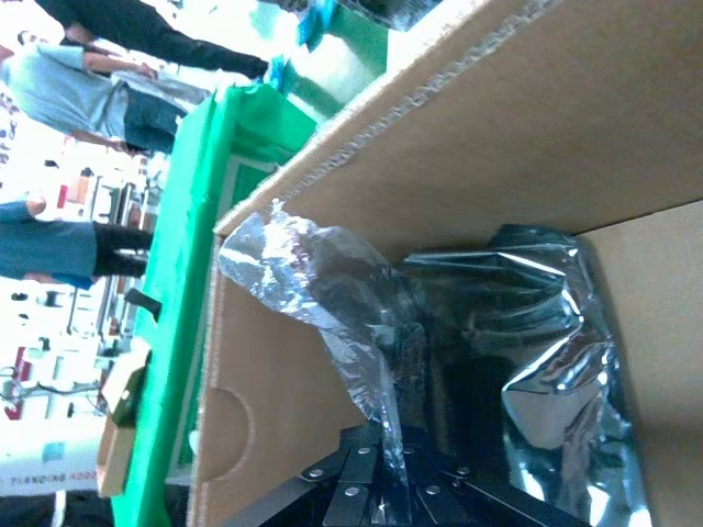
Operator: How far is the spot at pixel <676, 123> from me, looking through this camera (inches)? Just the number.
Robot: 5.4
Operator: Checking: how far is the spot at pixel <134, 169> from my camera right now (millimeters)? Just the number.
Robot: 6300
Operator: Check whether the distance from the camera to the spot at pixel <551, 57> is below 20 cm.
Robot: Yes
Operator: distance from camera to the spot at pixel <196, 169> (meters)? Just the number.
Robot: 1.043
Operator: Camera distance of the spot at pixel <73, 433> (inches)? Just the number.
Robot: 72.9
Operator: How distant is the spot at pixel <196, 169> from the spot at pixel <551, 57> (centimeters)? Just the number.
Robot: 103.7
